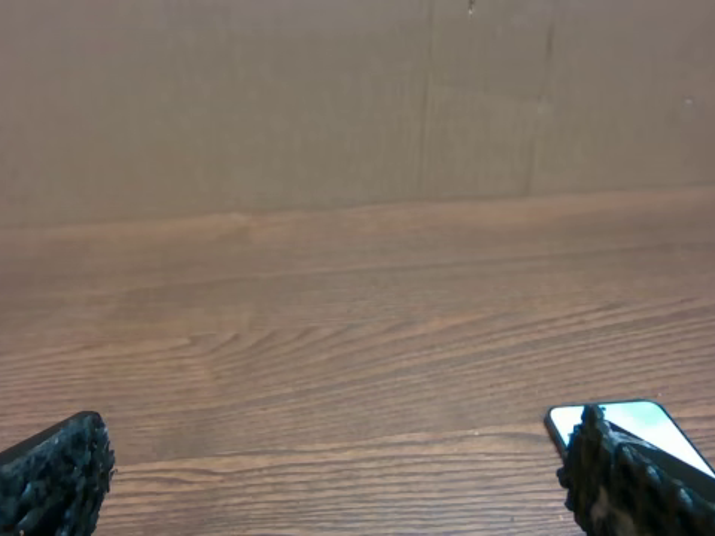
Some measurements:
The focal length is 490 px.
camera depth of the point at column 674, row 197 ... 63.3 cm.
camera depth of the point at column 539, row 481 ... 27.4 cm.
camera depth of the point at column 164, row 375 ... 35.1 cm.
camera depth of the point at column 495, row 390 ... 33.6 cm.
